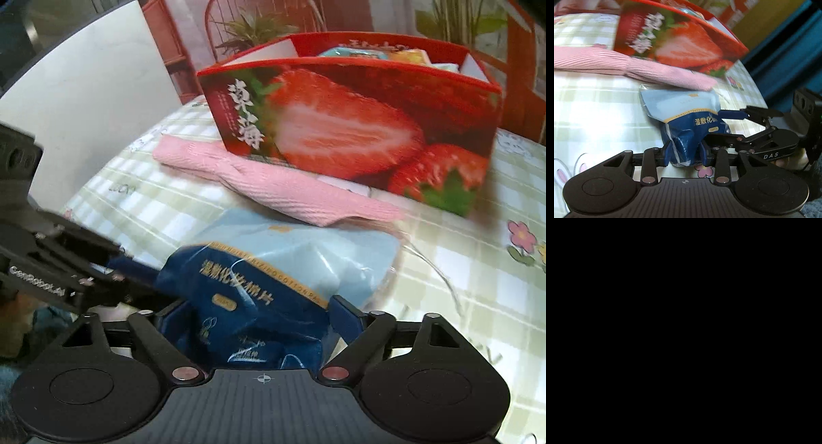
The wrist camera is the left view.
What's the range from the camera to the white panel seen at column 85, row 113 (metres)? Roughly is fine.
0.90 metres from the camera.

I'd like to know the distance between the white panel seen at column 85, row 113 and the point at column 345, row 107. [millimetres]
~1251 millimetres

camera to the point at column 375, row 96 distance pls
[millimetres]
That's 168 millimetres.

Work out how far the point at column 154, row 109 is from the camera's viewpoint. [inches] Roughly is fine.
About 42 inches.

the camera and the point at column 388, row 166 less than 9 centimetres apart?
no

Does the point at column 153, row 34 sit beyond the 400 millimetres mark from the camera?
yes

